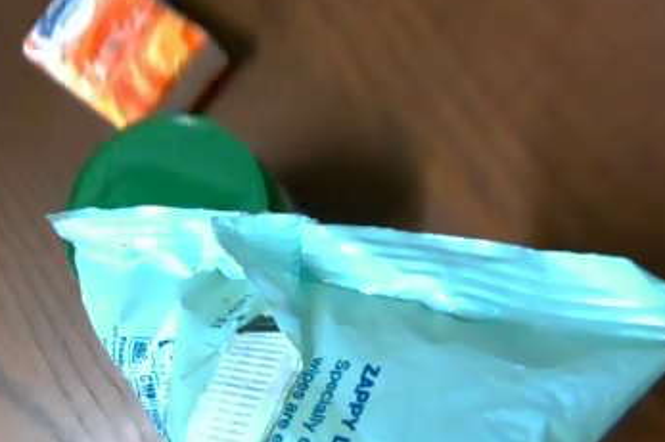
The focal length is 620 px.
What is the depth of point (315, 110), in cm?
26.9
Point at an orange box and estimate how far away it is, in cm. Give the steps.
Location: (115, 44)
Edge pixels: (86, 100), (163, 3)
Span in the image = sqrt((163 - 86)**2 + (100 - 3)**2) = 124 px
Actual span ~ 5.1 cm
Distance = focal length * actual span / span in the image = 620 * 5.1 / 124 = 25.5 cm
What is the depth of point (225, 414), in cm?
6.9
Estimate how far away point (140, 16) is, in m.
0.254
